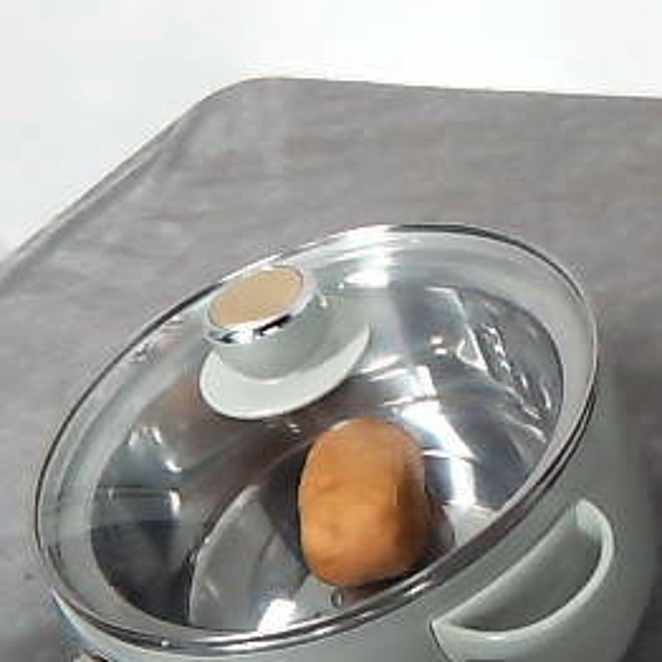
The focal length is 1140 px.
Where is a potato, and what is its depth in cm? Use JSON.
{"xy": [362, 493], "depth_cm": 48.1}
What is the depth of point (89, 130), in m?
1.300
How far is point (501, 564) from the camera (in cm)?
39.1
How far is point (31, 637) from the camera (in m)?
0.621
